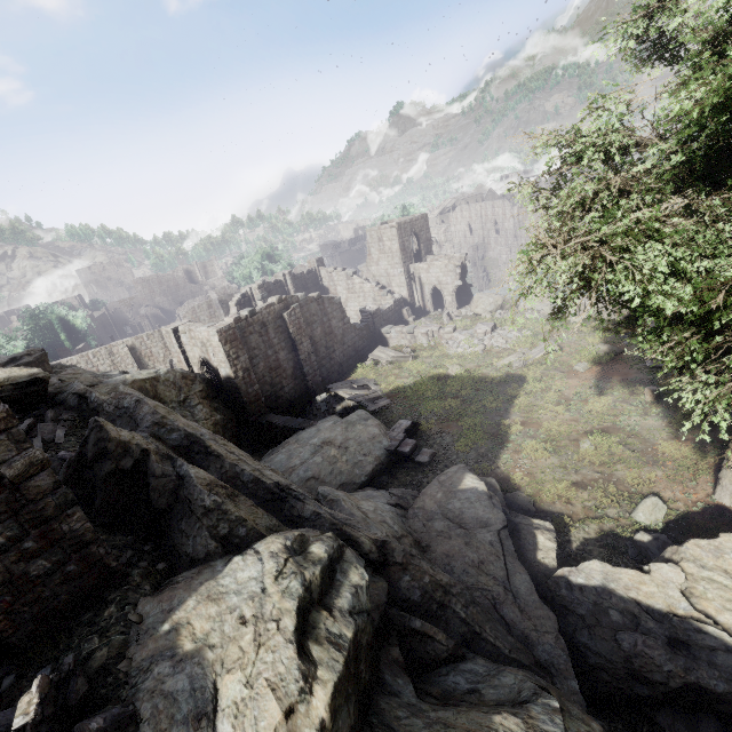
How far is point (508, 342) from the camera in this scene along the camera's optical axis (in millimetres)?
25578

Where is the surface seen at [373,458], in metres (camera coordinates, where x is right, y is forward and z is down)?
(0.33, 16.27, 4.09)

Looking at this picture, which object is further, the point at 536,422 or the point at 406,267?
the point at 406,267

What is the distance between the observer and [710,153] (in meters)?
7.13

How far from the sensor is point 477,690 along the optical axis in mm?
5066

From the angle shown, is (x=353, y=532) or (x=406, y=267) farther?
(x=406, y=267)

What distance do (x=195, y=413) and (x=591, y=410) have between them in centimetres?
1818

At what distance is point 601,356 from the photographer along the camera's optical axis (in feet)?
65.4

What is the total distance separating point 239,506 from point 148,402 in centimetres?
636

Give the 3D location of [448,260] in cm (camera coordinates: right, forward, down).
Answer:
(820, 3619, -1046)

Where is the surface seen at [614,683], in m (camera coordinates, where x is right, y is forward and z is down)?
(4.91, 7.22, 6.26)

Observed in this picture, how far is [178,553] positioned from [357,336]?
24955mm

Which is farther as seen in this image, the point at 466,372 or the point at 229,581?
the point at 466,372

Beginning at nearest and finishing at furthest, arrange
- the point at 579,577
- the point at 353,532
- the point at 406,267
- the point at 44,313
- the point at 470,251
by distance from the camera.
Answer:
the point at 353,532 < the point at 579,577 < the point at 406,267 < the point at 44,313 < the point at 470,251

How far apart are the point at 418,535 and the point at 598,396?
1194 cm

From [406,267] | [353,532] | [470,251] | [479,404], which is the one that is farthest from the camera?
[470,251]

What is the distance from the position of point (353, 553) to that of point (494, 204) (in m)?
68.6

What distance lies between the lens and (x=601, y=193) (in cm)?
720

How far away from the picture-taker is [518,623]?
756 centimetres

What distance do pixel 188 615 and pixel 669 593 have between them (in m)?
8.85

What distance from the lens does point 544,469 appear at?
13.9m

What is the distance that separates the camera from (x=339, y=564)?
5.83 metres

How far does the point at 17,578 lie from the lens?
457cm
